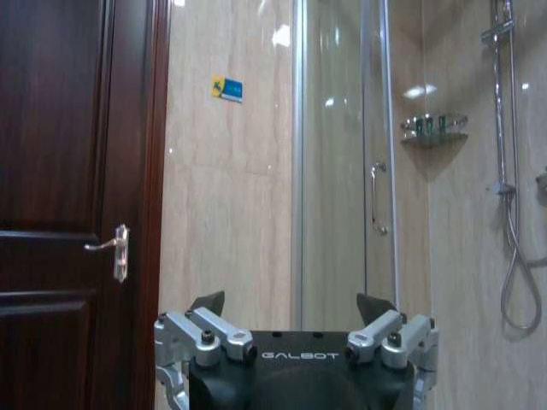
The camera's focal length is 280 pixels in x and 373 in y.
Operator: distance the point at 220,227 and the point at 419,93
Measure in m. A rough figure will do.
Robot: 1.25
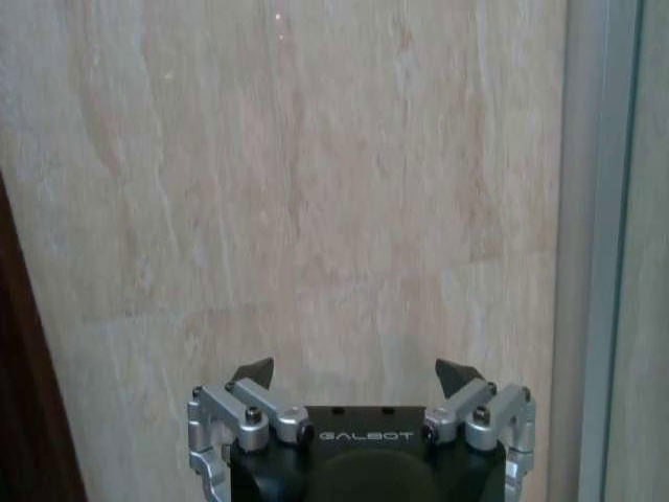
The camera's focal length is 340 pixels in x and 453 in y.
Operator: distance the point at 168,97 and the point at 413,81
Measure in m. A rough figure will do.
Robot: 0.20
